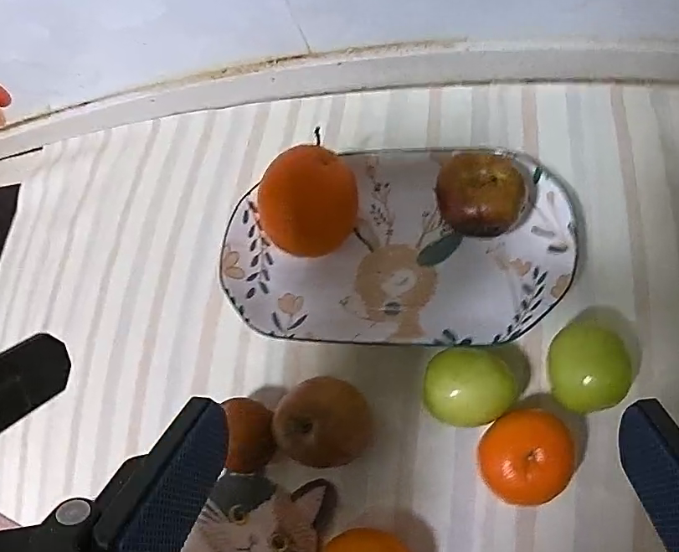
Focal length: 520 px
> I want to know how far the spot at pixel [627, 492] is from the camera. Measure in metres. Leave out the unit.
0.286
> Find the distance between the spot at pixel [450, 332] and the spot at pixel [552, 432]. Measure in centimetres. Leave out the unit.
9.9
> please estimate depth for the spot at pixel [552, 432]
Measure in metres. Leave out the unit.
0.281
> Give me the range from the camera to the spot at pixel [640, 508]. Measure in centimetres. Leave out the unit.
27.9
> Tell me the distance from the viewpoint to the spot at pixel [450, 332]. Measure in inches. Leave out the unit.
13.6
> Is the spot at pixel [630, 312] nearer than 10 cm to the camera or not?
no
